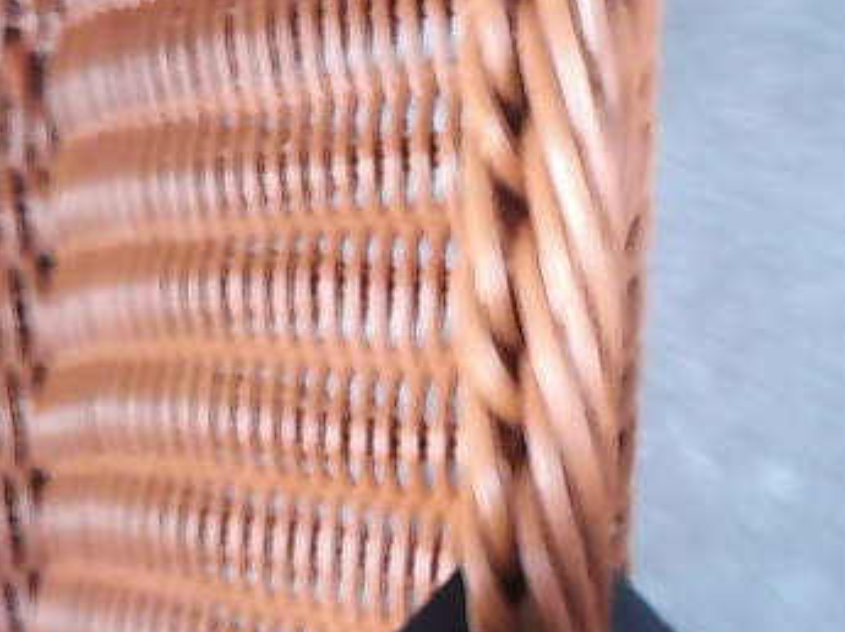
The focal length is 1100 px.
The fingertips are 21.9cm off the floor.
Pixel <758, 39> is 0.0cm above the floor.
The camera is 35.0cm above the floor.
